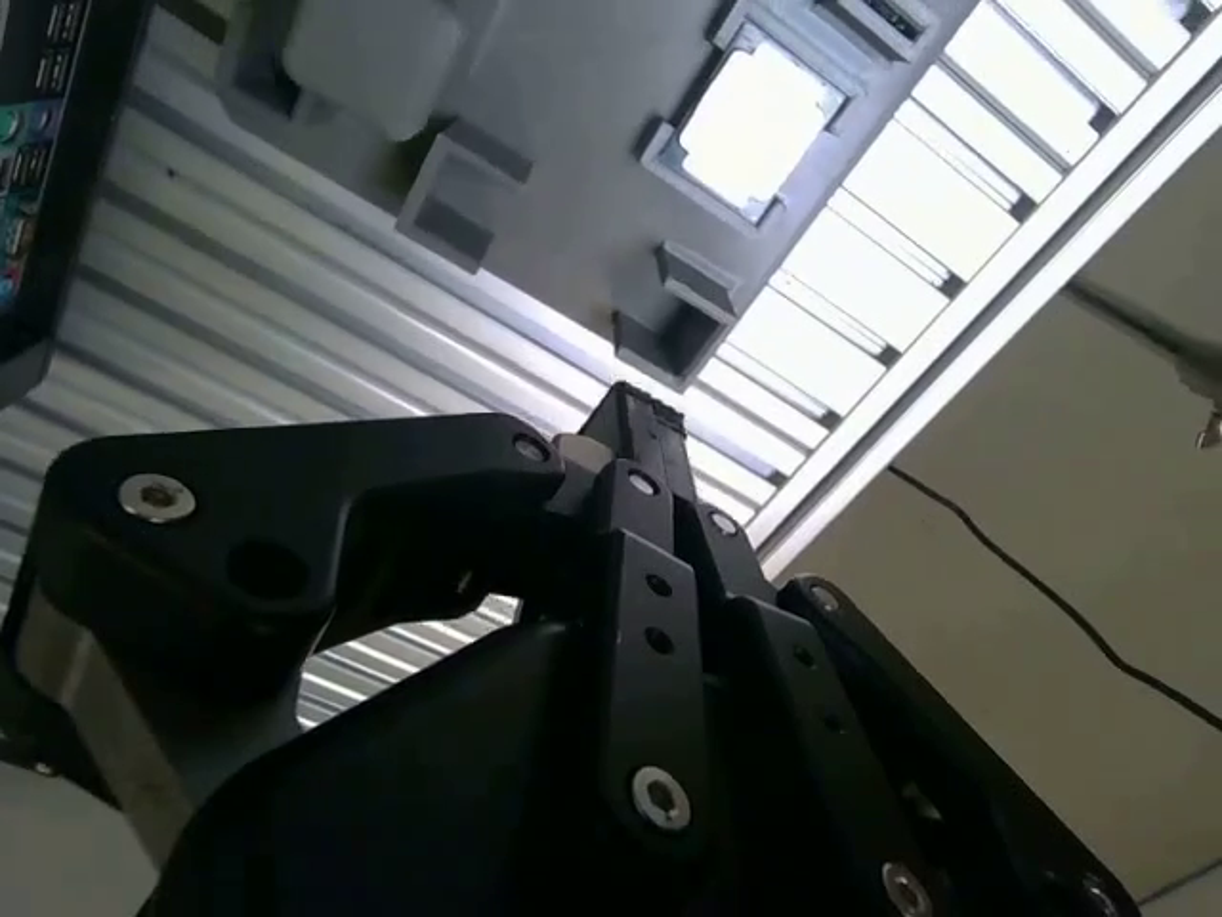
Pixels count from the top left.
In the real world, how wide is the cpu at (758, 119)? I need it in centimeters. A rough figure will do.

Best guess: 4 cm.

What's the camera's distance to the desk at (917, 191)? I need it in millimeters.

Its depth is about 307 mm.

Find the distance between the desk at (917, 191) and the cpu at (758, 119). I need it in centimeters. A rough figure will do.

It's about 8 cm.

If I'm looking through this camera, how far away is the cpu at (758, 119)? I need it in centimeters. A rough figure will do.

27 cm from the camera.

